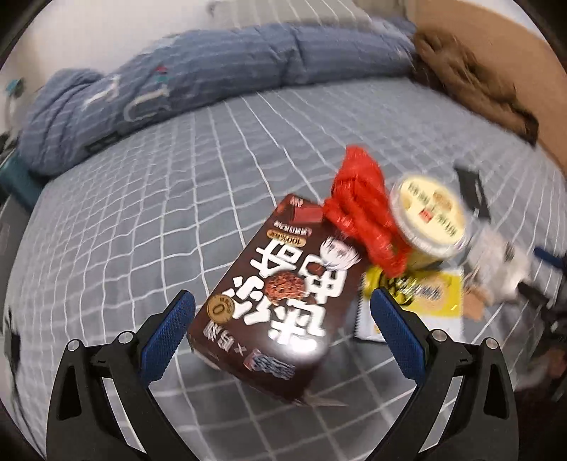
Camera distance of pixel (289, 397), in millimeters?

103

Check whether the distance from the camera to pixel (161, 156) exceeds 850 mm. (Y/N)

N.

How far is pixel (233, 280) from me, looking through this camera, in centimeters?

15.6

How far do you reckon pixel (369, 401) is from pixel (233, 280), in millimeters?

152

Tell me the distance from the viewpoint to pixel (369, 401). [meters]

0.128

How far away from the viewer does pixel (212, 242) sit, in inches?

9.3

